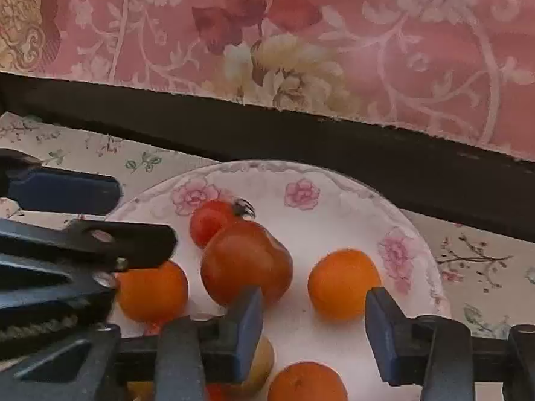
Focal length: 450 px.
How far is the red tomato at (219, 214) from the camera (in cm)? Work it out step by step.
True size ≈ 3.4 cm
Opposite edges: (189, 234), (241, 200)
Apparent size = √((241 - 189)² + (234 - 200)²) = 62 px
Distance from the camera = focal length × true size / apparent size = 450 × 3.4 / 62 = 24.7 cm
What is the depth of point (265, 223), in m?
0.249
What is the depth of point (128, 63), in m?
0.285
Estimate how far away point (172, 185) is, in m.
0.246
